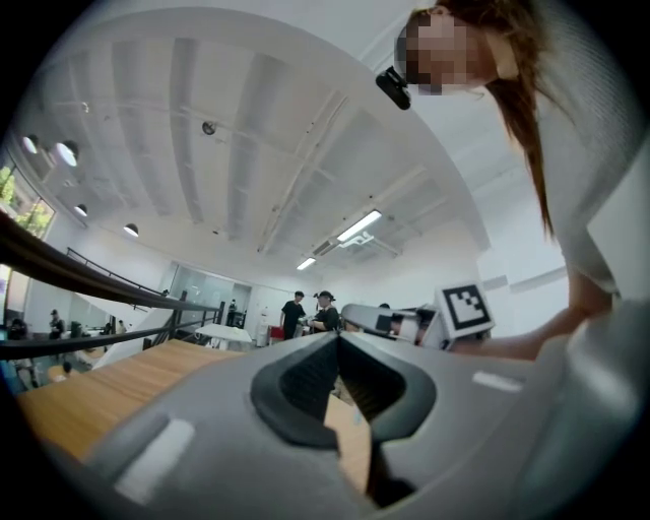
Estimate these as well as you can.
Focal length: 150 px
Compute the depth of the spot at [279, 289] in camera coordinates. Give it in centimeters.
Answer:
Approximately 541.2 centimeters.
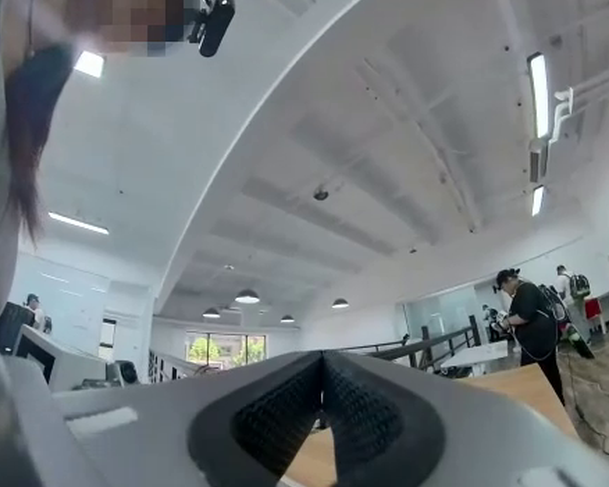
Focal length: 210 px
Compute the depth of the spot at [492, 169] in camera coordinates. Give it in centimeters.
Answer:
Approximately 272.4 centimeters.
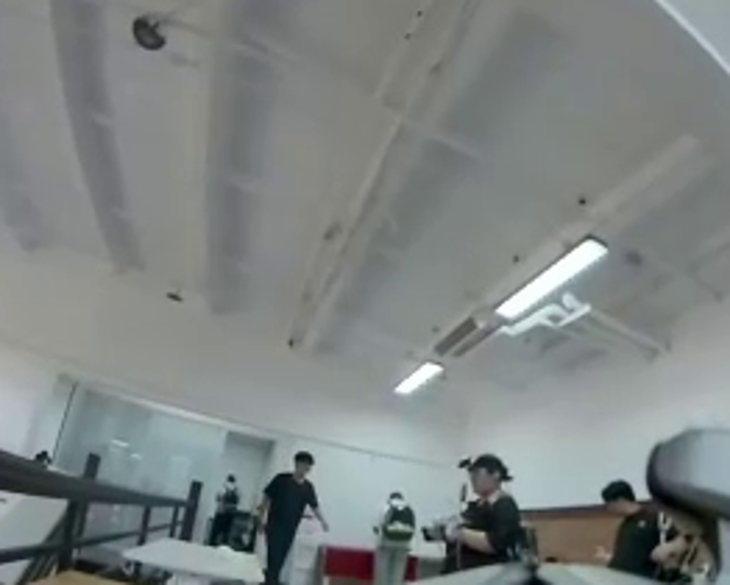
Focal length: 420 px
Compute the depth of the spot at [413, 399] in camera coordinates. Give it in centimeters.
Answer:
Approximately 602.3 centimeters.
